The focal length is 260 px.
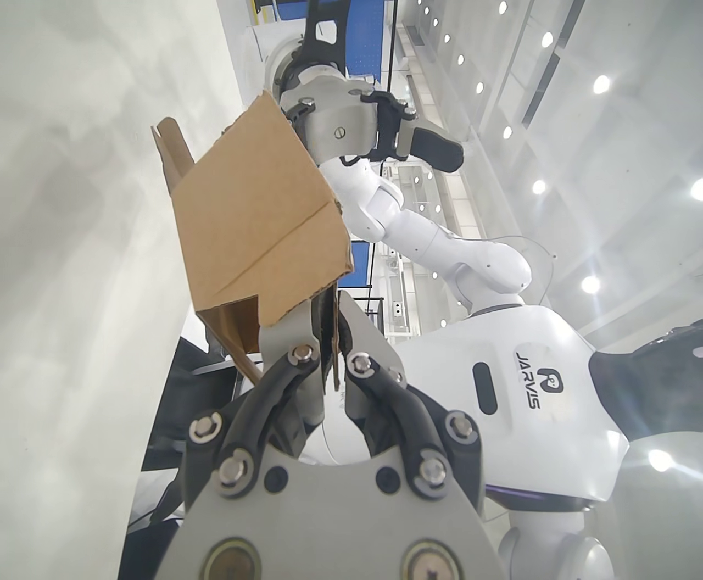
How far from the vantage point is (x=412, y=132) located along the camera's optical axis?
0.18 metres

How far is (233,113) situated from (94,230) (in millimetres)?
381

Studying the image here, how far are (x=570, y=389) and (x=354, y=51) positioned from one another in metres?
2.99

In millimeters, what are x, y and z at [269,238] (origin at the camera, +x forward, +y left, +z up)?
(105, 26, 23)

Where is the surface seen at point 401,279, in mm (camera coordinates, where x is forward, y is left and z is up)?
(5652, -1409, 326)

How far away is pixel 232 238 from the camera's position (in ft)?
0.35

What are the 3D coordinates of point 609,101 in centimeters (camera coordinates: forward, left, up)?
(290.5, -343.7, 243.1)

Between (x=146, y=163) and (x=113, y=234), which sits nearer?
(x=113, y=234)

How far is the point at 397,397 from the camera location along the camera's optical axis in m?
0.08

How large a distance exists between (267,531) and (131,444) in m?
0.29

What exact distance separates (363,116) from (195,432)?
0.682 feet

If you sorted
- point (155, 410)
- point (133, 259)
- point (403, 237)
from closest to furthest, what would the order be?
1. point (133, 259)
2. point (155, 410)
3. point (403, 237)

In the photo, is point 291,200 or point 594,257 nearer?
point 291,200

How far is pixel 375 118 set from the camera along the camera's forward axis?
0.609 feet

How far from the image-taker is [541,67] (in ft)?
12.18

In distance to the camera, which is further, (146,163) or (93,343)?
(146,163)

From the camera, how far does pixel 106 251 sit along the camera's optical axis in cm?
22.3

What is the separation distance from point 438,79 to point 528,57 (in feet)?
7.74

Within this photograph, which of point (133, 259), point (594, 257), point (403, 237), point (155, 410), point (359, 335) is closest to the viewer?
point (359, 335)

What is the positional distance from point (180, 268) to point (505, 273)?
1.746 ft

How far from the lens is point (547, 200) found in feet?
13.17

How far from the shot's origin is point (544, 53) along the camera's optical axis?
3600 millimetres

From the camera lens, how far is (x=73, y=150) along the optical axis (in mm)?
186
